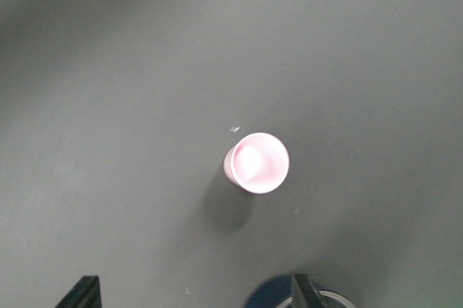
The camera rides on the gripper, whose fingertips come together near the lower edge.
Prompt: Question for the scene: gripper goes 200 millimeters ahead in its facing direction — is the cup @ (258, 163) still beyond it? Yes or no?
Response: Yes

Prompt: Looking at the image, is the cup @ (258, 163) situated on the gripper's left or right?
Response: From what I can see, right.

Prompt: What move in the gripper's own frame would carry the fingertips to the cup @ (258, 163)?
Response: It's 65 millimeters right, 46 millimeters up and 303 millimeters forward.

